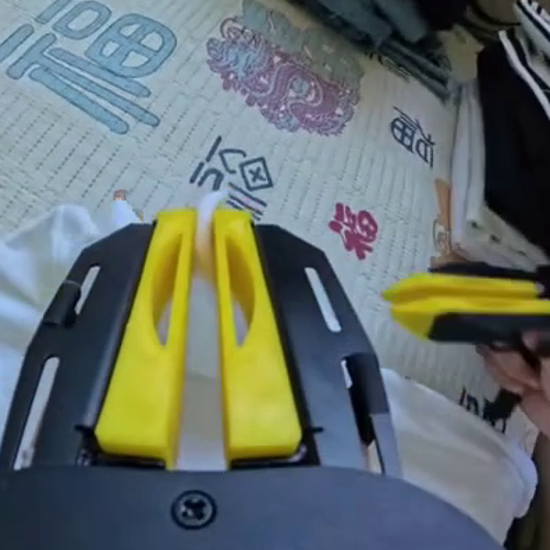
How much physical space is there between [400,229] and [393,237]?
0.047 ft

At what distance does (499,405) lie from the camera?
368mm

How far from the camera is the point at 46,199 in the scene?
0.238 m

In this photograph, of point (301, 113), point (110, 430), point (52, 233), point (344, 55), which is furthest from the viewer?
point (344, 55)

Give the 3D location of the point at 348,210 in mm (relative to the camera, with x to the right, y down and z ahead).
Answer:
(67, -55, 347)

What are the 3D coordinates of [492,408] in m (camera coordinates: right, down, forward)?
(0.220, 0.139, 0.363)

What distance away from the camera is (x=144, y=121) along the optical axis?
28.5 centimetres

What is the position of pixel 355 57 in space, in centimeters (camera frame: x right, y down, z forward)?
(10.7, -25.6, 42.5)

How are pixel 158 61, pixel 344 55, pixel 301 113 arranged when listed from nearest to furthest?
pixel 158 61, pixel 301 113, pixel 344 55

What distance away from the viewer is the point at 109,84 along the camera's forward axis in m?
0.279

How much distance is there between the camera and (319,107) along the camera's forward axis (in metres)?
0.370

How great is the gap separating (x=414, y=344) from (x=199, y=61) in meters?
0.322

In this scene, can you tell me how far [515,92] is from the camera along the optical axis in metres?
0.346

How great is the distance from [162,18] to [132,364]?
0.376 metres

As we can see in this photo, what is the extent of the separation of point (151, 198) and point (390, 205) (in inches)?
8.91

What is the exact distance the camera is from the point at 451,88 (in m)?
0.495

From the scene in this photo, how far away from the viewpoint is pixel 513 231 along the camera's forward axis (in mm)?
362

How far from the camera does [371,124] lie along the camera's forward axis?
0.394 meters

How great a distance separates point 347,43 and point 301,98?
0.464 ft

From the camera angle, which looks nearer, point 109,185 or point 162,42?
point 109,185

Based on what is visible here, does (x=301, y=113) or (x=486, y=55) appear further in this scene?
(x=486, y=55)

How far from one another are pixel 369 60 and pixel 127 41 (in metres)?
0.296

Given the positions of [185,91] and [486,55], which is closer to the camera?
[185,91]
